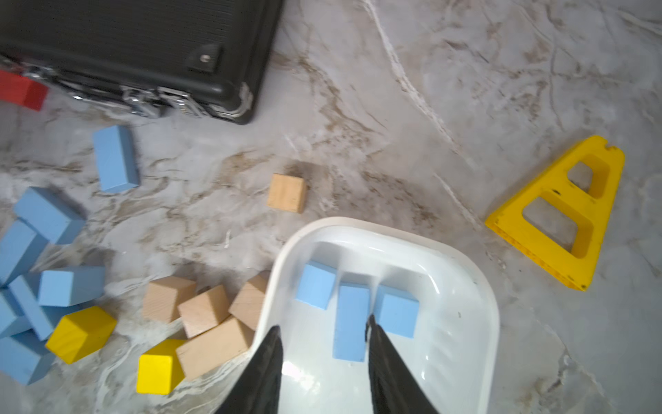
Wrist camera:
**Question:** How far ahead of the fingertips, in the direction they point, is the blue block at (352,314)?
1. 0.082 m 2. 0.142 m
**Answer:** 1

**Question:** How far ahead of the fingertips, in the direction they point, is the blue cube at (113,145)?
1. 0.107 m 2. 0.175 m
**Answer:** 2

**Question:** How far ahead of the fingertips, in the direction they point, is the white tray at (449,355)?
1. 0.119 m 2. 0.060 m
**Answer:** 2

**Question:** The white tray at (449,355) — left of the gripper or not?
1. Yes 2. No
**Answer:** 2

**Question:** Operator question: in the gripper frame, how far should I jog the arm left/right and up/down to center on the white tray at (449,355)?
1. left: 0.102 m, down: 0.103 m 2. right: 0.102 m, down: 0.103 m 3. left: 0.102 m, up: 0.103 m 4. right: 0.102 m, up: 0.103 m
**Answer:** 2

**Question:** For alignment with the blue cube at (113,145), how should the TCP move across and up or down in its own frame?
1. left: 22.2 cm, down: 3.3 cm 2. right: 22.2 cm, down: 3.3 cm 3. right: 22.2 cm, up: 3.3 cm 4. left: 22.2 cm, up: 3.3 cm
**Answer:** 4

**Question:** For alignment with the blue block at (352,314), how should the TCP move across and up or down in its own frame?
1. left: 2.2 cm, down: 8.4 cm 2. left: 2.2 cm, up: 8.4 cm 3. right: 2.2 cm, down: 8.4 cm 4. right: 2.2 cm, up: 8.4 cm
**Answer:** 3

